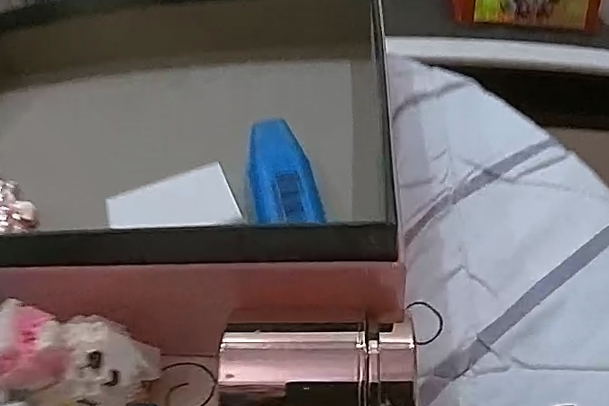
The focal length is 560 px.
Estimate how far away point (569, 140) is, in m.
1.08
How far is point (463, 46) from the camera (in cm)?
100.6
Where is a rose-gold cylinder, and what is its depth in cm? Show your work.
Location: (319, 393)
Edge pixels: (218, 392), (414, 392)
Size in the image = 414 - 218 = 196 px
Actual size ≈ 5.1 cm
Depth = focal length × actual size / size in the image = 560 × 5.1 / 196 = 14.6 cm
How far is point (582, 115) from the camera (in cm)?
104.6
